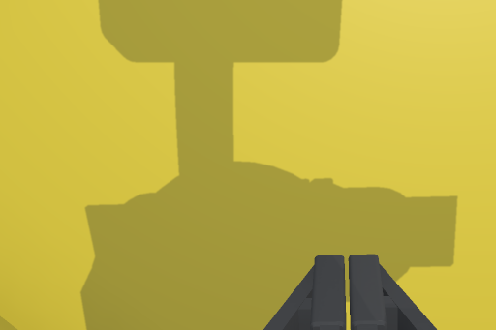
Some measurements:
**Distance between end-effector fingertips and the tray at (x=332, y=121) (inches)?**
approximately 2.2 in

